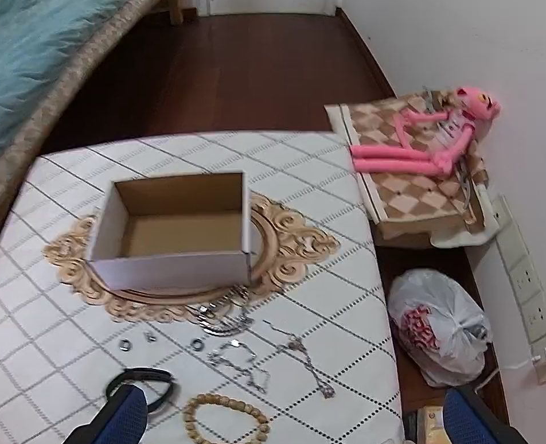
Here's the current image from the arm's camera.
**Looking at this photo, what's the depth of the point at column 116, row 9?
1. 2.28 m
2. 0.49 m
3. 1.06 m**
3

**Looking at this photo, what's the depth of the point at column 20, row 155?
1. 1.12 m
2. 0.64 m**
2

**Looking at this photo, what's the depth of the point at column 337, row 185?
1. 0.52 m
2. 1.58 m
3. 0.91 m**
1

